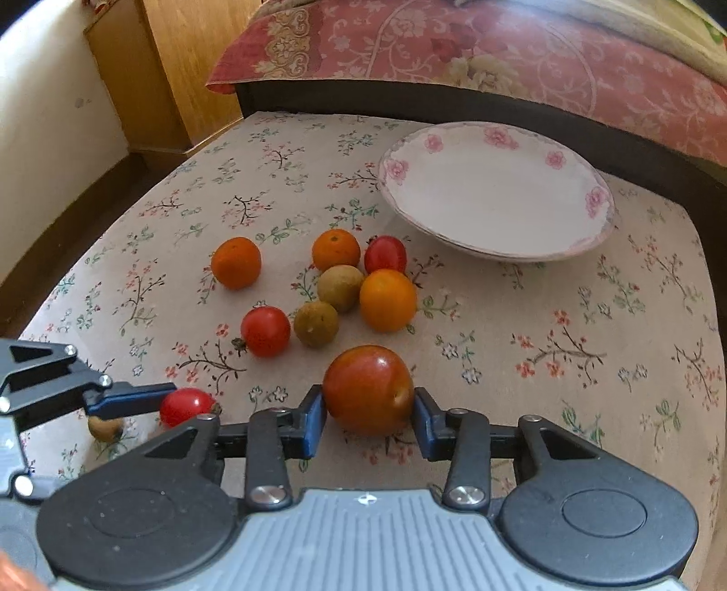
I need the actual distance from the white plate seen at (496, 201) to the red patterned quilt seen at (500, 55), not the on-screen one. Report lengths in cm. Format: JSON
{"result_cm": 17.0}

Give your best guess for how wide the larger red-brown tomato is. Report lengths in cm. Format: JSON
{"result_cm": 3.5}

Work out which of the larger red-brown tomato and the white plate is closer to the camera. Format: JSON
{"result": "larger red-brown tomato"}

